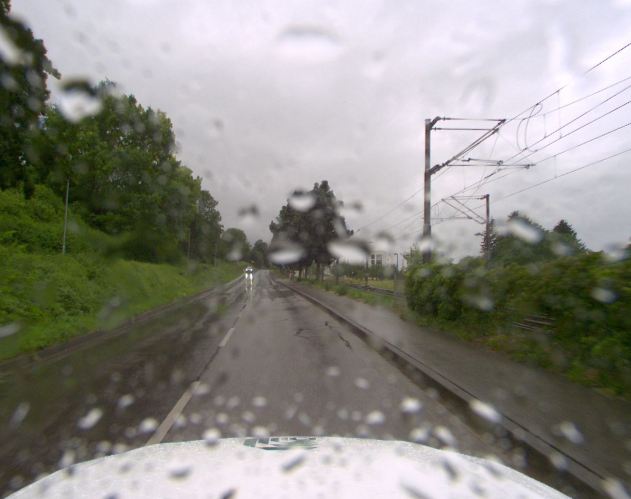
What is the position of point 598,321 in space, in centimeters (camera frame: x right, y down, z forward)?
(337, 86, 563)

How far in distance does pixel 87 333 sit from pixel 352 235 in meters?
34.9

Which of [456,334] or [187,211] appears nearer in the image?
[456,334]

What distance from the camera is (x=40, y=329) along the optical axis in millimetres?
8093

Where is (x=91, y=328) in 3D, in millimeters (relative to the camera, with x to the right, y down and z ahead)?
(-5471, 1892, 10178)

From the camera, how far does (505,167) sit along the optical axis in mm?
17116

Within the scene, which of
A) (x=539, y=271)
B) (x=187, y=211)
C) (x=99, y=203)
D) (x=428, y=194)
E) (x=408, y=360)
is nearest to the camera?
(x=408, y=360)

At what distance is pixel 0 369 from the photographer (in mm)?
6310

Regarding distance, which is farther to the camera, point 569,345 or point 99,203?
point 99,203

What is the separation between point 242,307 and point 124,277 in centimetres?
505

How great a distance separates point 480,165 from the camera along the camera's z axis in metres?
17.2

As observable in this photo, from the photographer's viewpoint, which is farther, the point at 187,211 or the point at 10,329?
the point at 187,211

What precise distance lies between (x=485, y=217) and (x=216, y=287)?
944 inches

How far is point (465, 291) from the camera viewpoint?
9.57m

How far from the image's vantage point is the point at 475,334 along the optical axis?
29.9 feet

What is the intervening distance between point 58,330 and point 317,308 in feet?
36.5

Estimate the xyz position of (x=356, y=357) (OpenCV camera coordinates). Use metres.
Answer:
(0.70, 1.91, 7.93)

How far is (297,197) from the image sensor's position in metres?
63.3

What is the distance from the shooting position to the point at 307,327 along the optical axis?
12353 millimetres

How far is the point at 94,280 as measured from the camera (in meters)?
15.2

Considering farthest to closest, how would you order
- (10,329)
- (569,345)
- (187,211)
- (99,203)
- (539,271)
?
(187,211) > (99,203) > (10,329) > (539,271) > (569,345)

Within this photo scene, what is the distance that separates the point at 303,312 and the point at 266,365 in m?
9.66

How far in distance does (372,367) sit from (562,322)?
2.77 m
